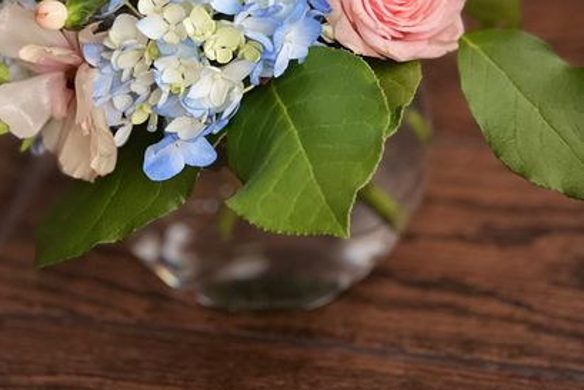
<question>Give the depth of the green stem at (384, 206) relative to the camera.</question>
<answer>86.4 centimetres.</answer>
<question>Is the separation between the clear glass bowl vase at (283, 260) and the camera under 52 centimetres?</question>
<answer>No.</answer>
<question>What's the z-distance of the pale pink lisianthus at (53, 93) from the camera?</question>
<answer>73.6 centimetres.</answer>
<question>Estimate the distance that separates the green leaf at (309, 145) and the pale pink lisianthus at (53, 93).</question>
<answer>10.6 centimetres.</answer>
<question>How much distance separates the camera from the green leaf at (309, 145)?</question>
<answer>71.5 centimetres.</answer>
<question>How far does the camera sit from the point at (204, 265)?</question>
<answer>87.5 centimetres.</answer>
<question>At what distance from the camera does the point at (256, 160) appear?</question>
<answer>72.4 centimetres.</answer>
